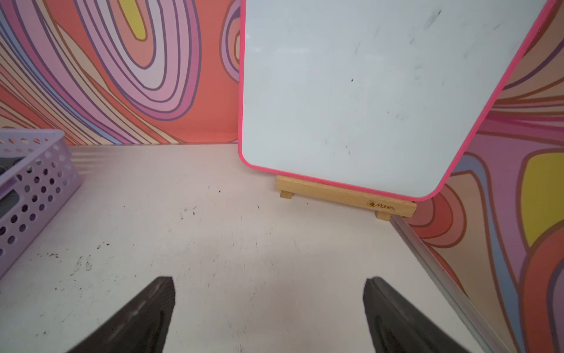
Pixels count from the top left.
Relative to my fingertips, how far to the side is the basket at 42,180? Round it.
Left by 29 cm.
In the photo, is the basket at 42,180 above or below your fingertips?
Above.
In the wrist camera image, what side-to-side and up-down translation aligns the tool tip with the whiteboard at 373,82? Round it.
Right by 11 cm and up by 8 cm.
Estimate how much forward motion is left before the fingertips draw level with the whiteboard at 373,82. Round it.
18 cm.
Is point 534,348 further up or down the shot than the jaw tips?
Down.
